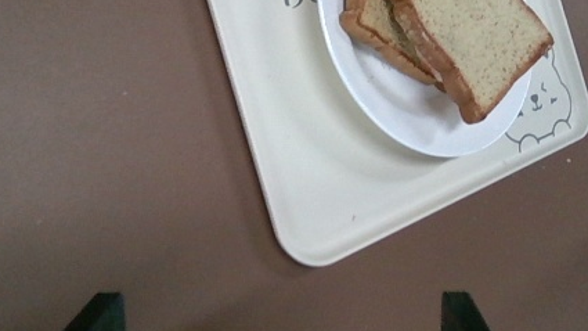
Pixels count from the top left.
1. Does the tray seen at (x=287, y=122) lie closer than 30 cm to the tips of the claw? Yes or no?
Yes
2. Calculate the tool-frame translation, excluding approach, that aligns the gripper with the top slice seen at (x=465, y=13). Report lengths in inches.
You'd move 4.7 in to the right and 4.2 in up.
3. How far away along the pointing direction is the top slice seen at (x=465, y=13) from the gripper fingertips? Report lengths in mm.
Approx. 246 mm.
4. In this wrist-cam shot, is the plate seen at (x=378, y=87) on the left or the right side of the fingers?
Going by the photo, right.
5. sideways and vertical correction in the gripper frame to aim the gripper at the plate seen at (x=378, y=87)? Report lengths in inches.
The sideways and vertical offset from the gripper's axis to the plate seen at (x=378, y=87) is 2.2 in to the right and 1.9 in up.
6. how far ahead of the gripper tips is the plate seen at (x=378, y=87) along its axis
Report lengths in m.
Close to 0.258 m.
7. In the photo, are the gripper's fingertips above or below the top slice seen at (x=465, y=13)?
In the photo, the gripper's fingertips are below the top slice seen at (x=465, y=13).
